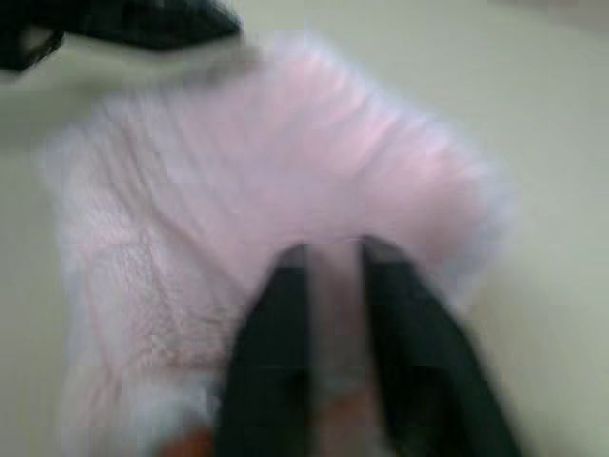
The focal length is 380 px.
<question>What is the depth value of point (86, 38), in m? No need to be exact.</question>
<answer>0.14 metres.</answer>
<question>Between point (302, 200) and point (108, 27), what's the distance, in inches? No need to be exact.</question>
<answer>4 inches.</answer>
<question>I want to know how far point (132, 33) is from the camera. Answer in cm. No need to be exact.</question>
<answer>14 centimetres.</answer>
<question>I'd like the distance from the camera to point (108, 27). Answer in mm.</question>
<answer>140 millimetres.</answer>
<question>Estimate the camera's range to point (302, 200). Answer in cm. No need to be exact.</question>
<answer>13 centimetres.</answer>
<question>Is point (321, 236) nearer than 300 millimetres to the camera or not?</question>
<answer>Yes.</answer>
